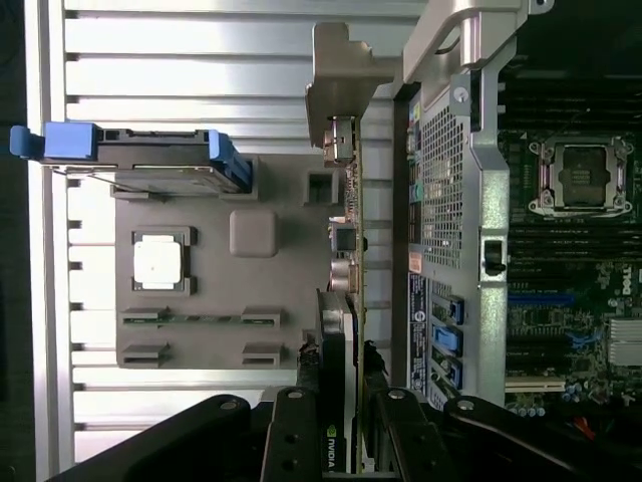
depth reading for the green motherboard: 0.377 metres
